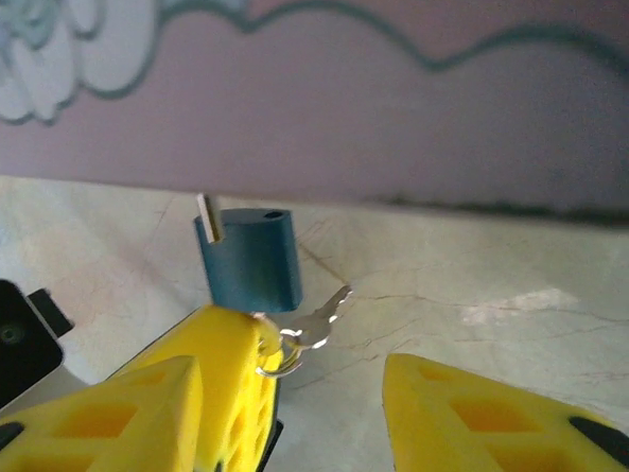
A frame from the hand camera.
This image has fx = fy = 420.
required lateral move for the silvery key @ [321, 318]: right
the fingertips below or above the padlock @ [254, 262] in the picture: below
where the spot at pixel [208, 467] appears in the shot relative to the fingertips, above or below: below
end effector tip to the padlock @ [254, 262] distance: 2.8 centimeters
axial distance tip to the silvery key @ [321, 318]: 4.8 centimeters
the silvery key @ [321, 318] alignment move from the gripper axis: 1.1 centimeters right, then 2.3 centimeters down
